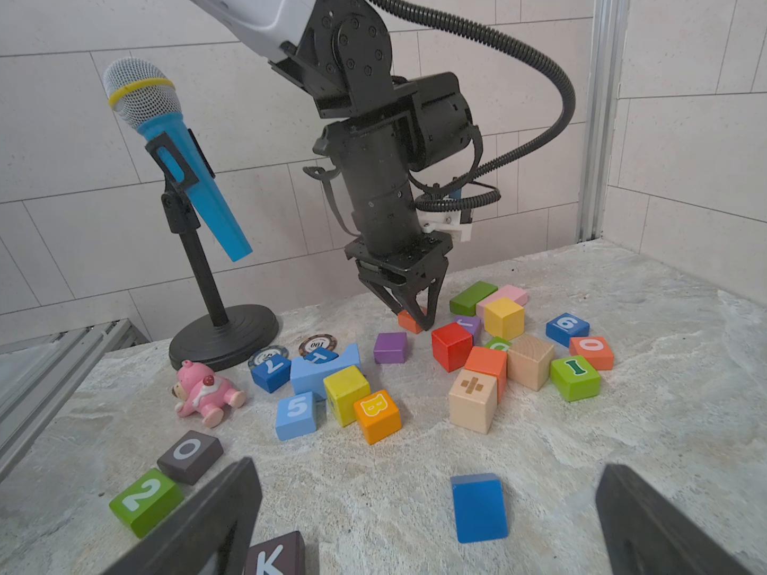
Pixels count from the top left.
How far away along the pointing direction is the blue block at (x=477, y=509) from the gripper fingertips?
Options: 25.8 cm | 7.4 cm | 13.8 cm | 4.0 cm
7.4 cm
Teleop check — nudging the hand 55 cm forward, would it still be short of the toy microphone at (x=164, y=121)?
Options: Yes | No
No
Should the end effector go left or right so it's aligned with the toy microphone at (x=164, y=121)?
Options: right | left
left
Camera frame question: should the TCP go up or down to point at the toy microphone at (x=164, y=121)?
Options: up | down
up
